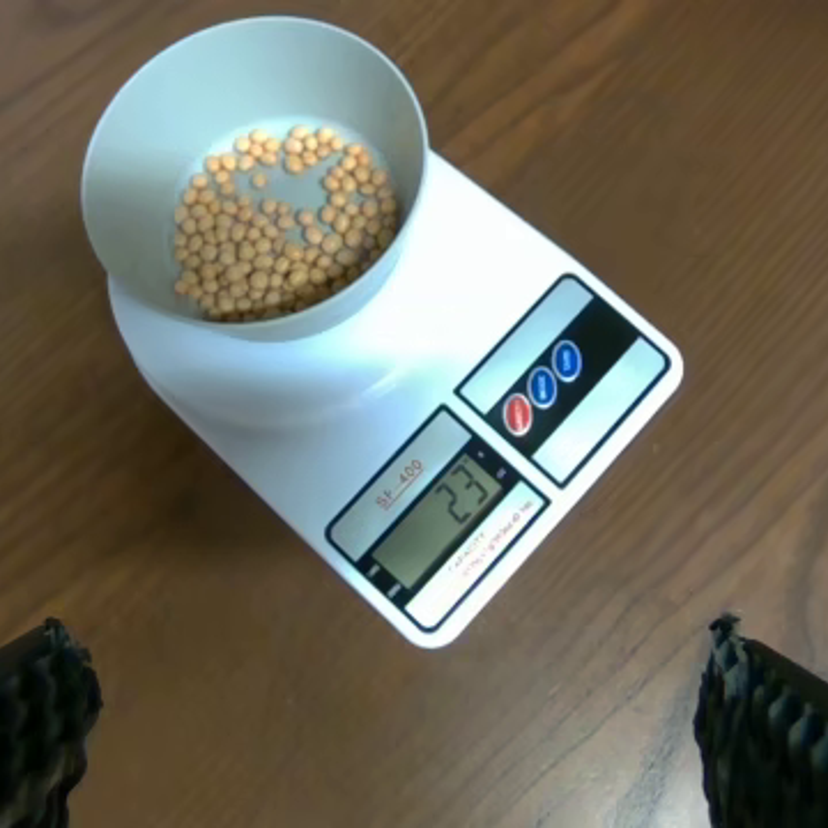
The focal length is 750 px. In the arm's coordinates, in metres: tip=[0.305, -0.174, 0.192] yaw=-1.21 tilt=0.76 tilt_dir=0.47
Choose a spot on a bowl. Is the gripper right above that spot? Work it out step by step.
Bowl: pixel (265, 72)
Spot straight below the gripper: (452, 653)
Error right in the picture ≈ -0.065 m
Error up in the picture ≈ 0.208 m
Picture right, in the arm's axes = (cos(yaw), sin(yaw)) = (cos(-1.21), sin(-1.21)) = (0.353, -0.936)
Picture up, in the arm's axes = (-sin(yaw), cos(yaw)) = (0.936, 0.353)
Move = error right × picture right + error up × picture up = -0.065 × (0.353, -0.936) + 0.208 × (0.936, 0.353) = (0.172, 0.134) m
Goal = tip + move = (0.305, -0.174) + (0.172, 0.134) = (0.477, -0.040) m
Distance to move = √(0.172² + 0.134²) = 0.218 m
Lined up (within 0.02 m)? 0.218 ≥ 0.02, so no
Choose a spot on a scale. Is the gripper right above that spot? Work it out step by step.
Scale: pixel (424, 426)
Spot straight below the gripper: (452, 653)
Error right in the picture ≈ -0.009 m
Error up in the picture ≈ 0.083 m
Picture right, in the arm's axes = (cos(yaw), sin(yaw)) = (cos(-1.21), sin(-1.21)) = (0.353, -0.936)
Picture up, in the arm's axes = (-sin(yaw), cos(yaw)) = (0.936, 0.353)
Move = error right × picture right + error up × picture up = -0.009 × (0.353, -0.936) + 0.083 × (0.936, 0.353) = (0.075, 0.038) m
Goal = tip + move = (0.305, -0.174) + (0.075, 0.038) = (0.380, -0.136) m
Distance to move = √(0.075² + 0.038²) = 0.084 m
Lined up (within 0.02 m)? 0.084 ≥ 0.02, so no
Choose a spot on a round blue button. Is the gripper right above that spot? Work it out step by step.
Round blue button: pixel (566, 353)
Spot straight below the gripper: (452, 653)
Error right in the picture ≈ 0.046 m
Error up in the picture ≈ 0.112 m
Picture right, in the arm's axes = (cos(yaw), sin(yaw)) = (cos(-1.21), sin(-1.21)) = (0.353, -0.936)
Picture up, in the arm's axes = (-sin(yaw), cos(yaw)) = (0.936, 0.353)
Move = error right × picture right + error up × picture up = 0.046 × (0.353, -0.936) + 0.112 × (0.936, 0.353) = (0.121, -0.004) m
Goal = tip + move = (0.305, -0.174) + (0.121, -0.004) = (0.426, -0.178) m
Distance to move = √(0.121² + (-0.004)²) = 0.121 m
Lined up (within 0.02 m)? 0.121 ≥ 0.02, so no
